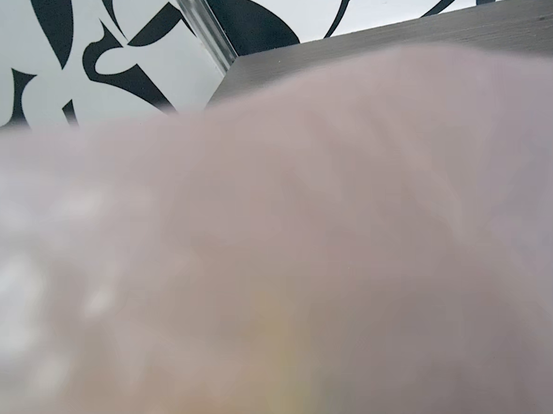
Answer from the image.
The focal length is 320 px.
Measured from the camera, the farther of the surface at [20, 15] and the surface at [221, 3] is the surface at [221, 3].
Taking depth into account, the surface at [548, 43] and the surface at [20, 15] are 56 centimeters apart.
The distance between the lens and the surface at [281, 38] is 53 centimeters.
The z-distance from the camera to the surface at [84, 68] is 43 centimeters.
From the viewpoint of this photo, the surface at [548, 43] is 26 centimeters away.
Of the two, the surface at [62, 53] and the surface at [222, 48], the farther is the surface at [222, 48].
The estimated distance from the surface at [84, 68] to the surface at [62, 53] is 3 centimeters.
